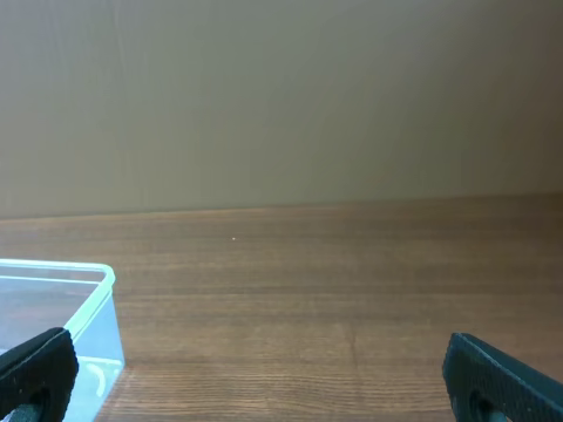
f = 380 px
> Looking at this photo, what's the depth of the spot at (153, 396) in millimeters?
304 mm
> Looking at this photo, what's the depth of the spot at (534, 348) in millimeters?
346 mm
> Looking at this photo, what's the depth of the spot at (113, 264) in millimeters?
487 mm
> Looking at this photo, what's the depth of the spot at (500, 144) in millimeters?
616 mm
> Looking at this photo, what's the depth of the spot at (122, 90) in millimeters?
555 mm
> Looking at this photo, what's the depth of the spot at (439, 400) in millimeters?
300 mm
